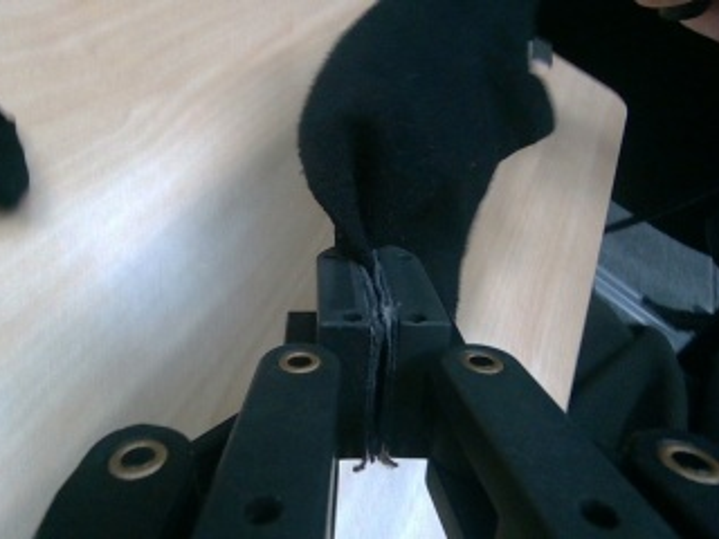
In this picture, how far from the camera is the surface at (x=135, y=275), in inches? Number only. 7.4
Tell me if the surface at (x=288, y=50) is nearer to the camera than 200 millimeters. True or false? False
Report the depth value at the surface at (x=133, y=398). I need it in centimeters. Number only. 16.2
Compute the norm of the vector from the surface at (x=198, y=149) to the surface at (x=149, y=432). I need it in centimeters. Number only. 20.5
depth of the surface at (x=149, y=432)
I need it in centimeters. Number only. 6.1
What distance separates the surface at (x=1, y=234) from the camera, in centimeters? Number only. 17.6
